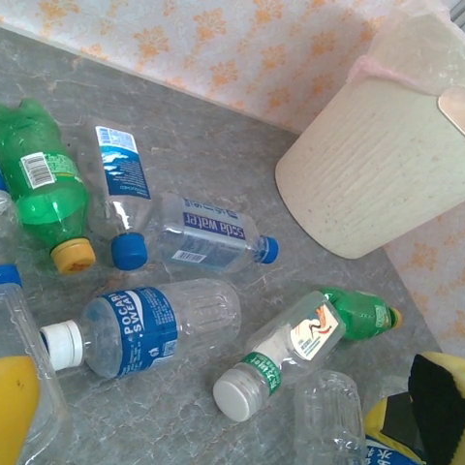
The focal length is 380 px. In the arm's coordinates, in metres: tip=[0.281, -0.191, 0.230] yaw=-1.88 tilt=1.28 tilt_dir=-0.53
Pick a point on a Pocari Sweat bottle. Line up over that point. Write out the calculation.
Pocari Sweat bottle: at (143, 324)
Going straight down, the gripper lands: below the image
Gap right in the image ≈ 0.040 m
Gap up in the image ≈ 0.097 m
Image right, in the arm's axes = (cos(yaw), sin(yaw)) = (cos(-1.88), sin(-1.88)) = (-0.304, -0.953)
Image up, in the arm's axes = (-sin(yaw), cos(yaw)) = (0.953, -0.304)
Move = gap right × image right + gap up × image up = 0.040 × (-0.304, -0.953) + 0.097 × (0.953, -0.304) = (0.080, -0.068) m
New position = tip + move = (0.281, -0.191) + (0.080, -0.068) = (0.361, -0.259) m
Length of the move = √(0.080² + (-0.068)²) = 0.105 m
Lined up to begin with (within 0.02 m)? 0.105 ≥ 0.02, so no
